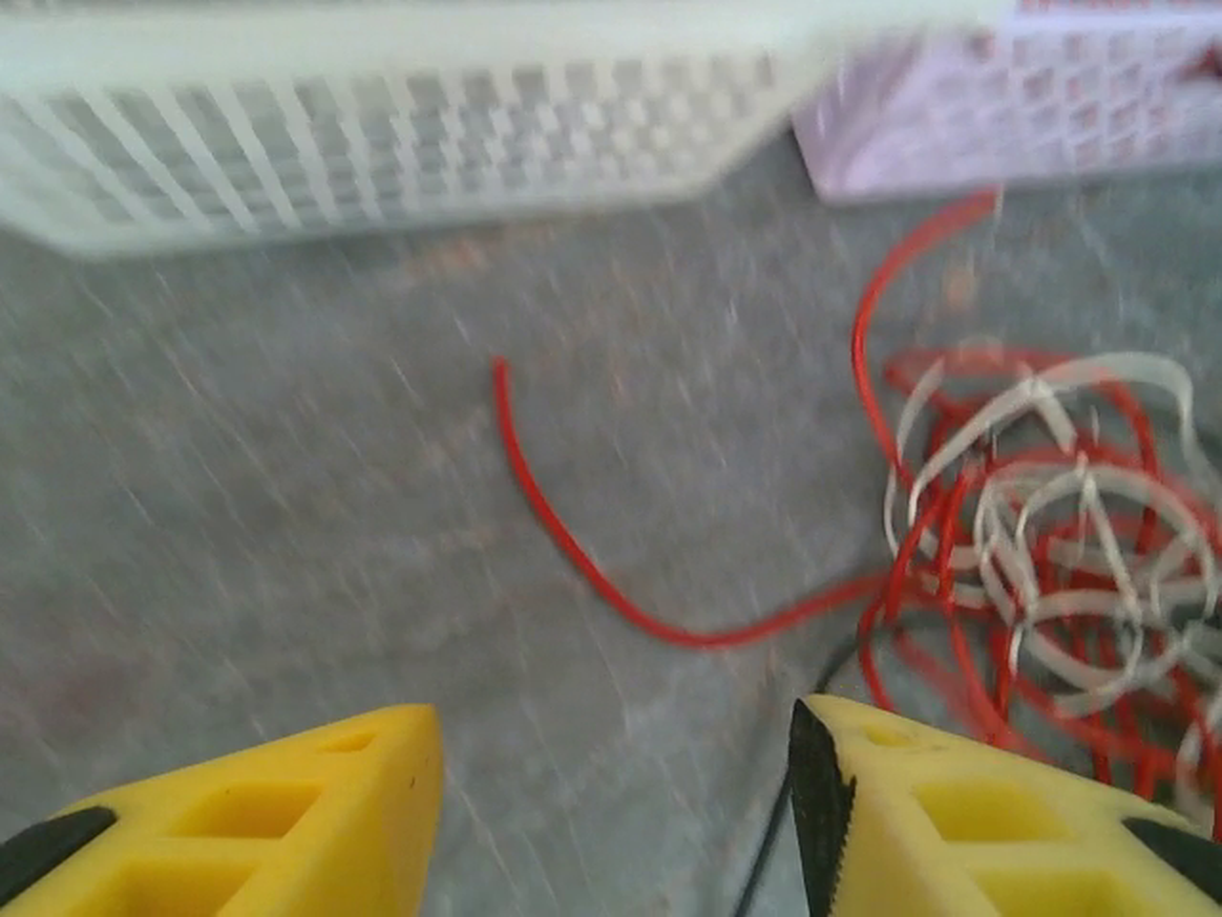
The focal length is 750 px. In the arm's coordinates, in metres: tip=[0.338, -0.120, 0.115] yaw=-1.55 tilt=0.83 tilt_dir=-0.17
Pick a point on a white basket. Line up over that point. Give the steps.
White basket: pixel (210, 125)
Spot straight below the gripper: (533, 738)
Gap right in the image ~ -0.072 m
Gap up in the image ~ 0.109 m
Image right, in the arm's axes = (cos(yaw), sin(yaw)) = (cos(-1.55), sin(-1.55)) = (0.021, -1.000)
Image up, in the arm's axes = (-sin(yaw), cos(yaw)) = (1.000, 0.021)
Move = gap right * image right + gap up * image up = -0.072 * (0.021, -1.000) + 0.109 * (1.000, 0.021) = (0.107, 0.074) m
New position = tip + move = (0.338, -0.120) + (0.107, 0.074) = (0.445, -0.046) m
Distance to move = sqrt(0.107**2 + 0.074**2) = 0.130 m
Lined up before the move (within 0.02 m)? 0.130 >= 0.02, so no
